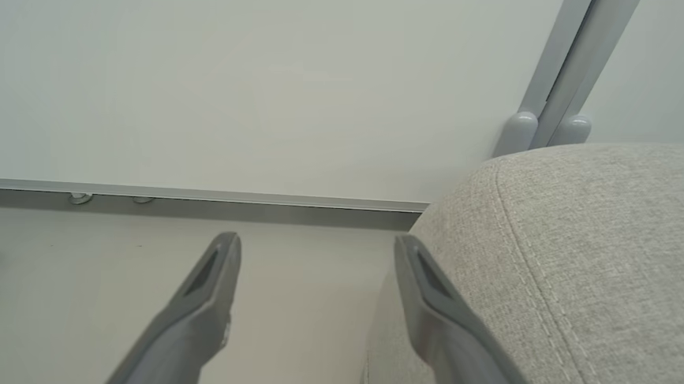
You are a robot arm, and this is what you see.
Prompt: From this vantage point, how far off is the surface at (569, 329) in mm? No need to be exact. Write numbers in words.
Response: One hundred fifty-six millimetres.

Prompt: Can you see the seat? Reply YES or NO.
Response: YES.

